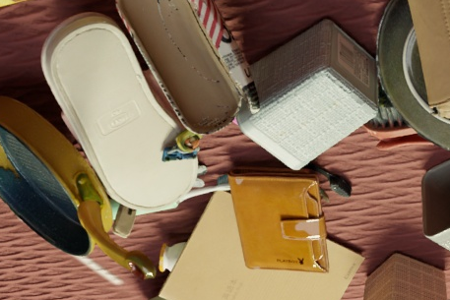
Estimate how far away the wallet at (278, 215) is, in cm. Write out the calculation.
Endpoints: (278, 172), (278, 270)
True size ~ 11.1 cm
Apparent size = 270 - 172 = 98 px
Focal length ~ 900 px
Depth = focal length * true size / apparent size = 900 * 11.1 / 98 = 101.9 cm
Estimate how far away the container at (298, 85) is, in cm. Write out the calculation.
Endpoints: (248, 137), (368, 53)
True size ~ 14.1 cm
Apparent size = sqrt((368 - 248)**2 + (137 - 53)**2) = 146 px
Depth = focal length * true size / apparent size = 900 * 14.1 / 146 = 86.9 cm
